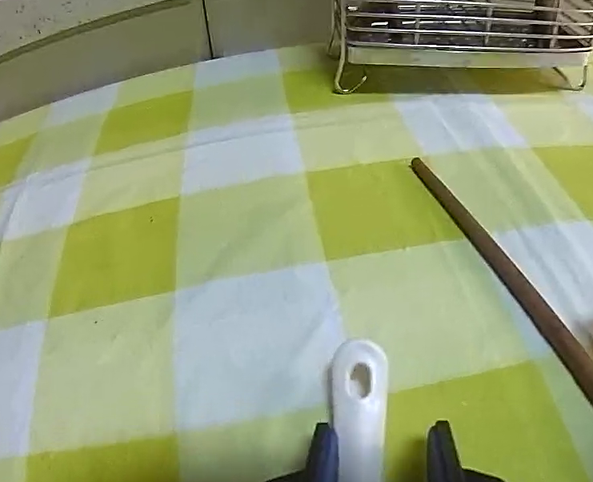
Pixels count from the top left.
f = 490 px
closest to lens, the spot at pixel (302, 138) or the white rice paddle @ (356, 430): white rice paddle @ (356, 430)
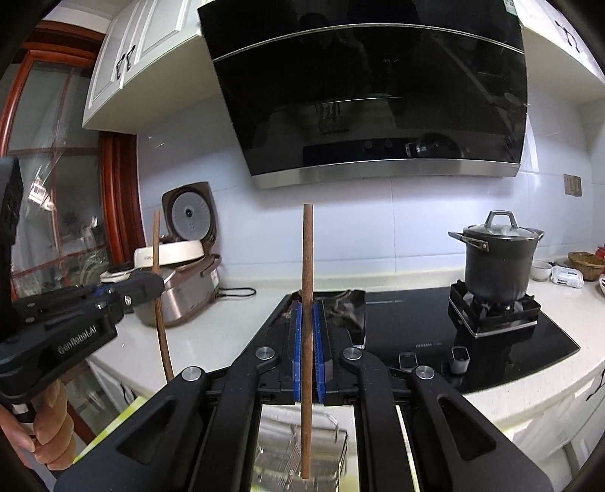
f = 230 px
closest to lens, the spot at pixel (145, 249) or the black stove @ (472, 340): black stove @ (472, 340)
